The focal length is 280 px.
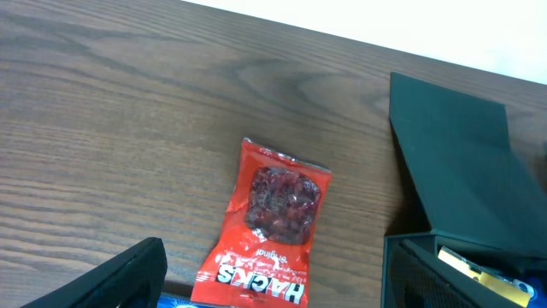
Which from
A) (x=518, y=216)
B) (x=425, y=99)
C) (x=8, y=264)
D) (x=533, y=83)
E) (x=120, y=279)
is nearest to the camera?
(x=120, y=279)

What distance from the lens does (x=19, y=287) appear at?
0.249 meters

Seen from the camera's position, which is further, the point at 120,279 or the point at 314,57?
the point at 314,57

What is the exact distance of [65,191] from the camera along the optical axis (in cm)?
28.1

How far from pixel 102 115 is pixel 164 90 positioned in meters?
0.074

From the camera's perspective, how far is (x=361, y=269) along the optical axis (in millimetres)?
316

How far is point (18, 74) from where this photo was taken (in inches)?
12.09

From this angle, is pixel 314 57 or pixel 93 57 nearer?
pixel 93 57

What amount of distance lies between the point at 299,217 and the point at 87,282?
0.246 meters

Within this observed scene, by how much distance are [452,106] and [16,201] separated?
1.828 feet

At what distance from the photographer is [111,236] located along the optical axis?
277mm

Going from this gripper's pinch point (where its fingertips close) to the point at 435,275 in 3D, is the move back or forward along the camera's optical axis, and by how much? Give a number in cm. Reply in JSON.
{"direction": "back", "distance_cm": 2.6}

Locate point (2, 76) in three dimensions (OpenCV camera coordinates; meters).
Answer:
(-0.301, -0.086, 0.303)

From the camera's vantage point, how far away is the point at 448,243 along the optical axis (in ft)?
0.904

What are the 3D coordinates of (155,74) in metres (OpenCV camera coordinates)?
(-0.149, -0.099, 0.339)

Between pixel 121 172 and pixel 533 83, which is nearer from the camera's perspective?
pixel 121 172

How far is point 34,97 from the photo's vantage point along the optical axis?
30.3 centimetres

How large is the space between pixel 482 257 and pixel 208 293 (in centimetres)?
29.2

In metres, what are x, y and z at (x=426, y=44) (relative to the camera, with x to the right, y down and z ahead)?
(0.235, -0.172, 0.430)

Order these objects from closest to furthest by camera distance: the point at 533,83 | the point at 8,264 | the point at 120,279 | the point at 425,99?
the point at 120,279 → the point at 8,264 → the point at 425,99 → the point at 533,83

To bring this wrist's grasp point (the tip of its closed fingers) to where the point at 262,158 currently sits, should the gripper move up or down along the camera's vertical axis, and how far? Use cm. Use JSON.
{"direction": "up", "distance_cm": 2.9}

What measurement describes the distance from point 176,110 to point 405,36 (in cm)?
35.4

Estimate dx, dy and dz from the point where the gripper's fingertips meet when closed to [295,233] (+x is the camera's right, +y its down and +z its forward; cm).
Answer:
(2.1, 4.8, 19.3)

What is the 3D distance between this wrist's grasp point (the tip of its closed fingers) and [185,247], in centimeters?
22.2

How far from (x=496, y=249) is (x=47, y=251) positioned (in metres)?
0.437

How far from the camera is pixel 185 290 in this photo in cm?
27.5

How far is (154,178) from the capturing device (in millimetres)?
302
